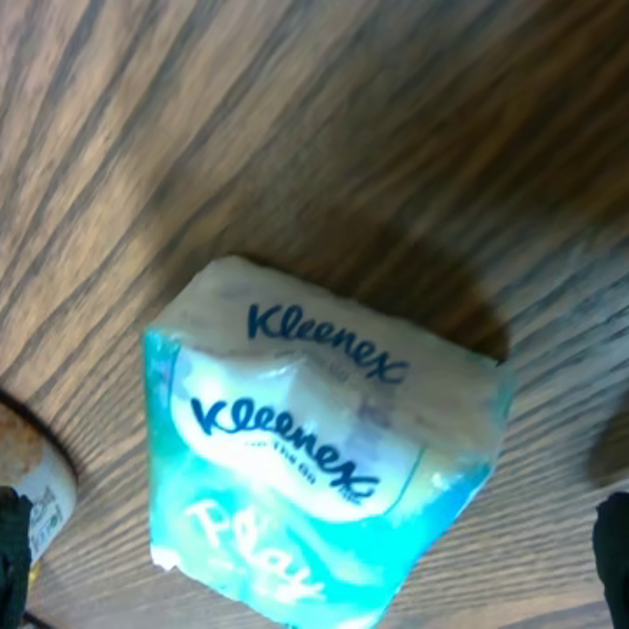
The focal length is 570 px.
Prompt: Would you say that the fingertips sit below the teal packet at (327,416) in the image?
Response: Yes.

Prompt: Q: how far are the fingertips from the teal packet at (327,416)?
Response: The straight-line distance between the gripper tips and the teal packet at (327,416) is 0.027 m.

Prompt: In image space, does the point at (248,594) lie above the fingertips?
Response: No.

